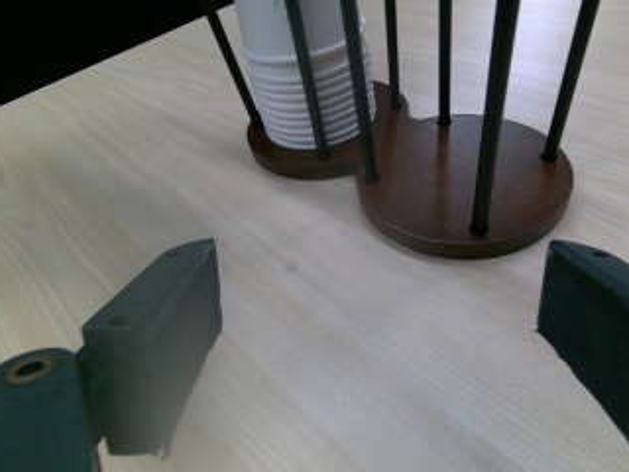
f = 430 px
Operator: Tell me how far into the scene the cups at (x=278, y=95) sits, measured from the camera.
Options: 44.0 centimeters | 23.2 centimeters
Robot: 23.2 centimeters
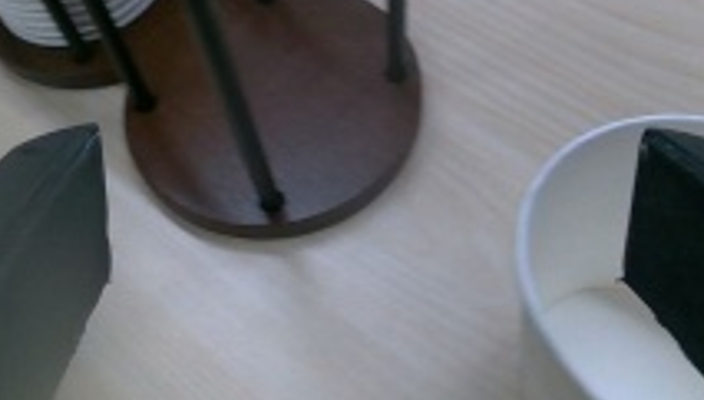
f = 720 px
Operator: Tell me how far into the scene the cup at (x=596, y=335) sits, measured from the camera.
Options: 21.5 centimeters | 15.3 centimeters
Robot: 21.5 centimeters
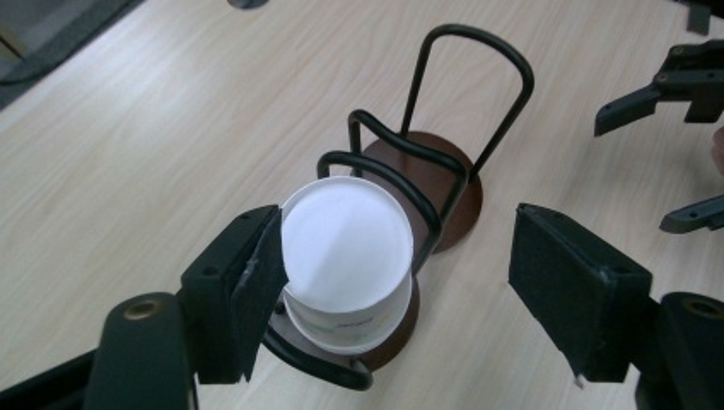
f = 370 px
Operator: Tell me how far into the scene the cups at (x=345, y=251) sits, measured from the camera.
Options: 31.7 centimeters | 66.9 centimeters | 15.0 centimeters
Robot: 15.0 centimeters
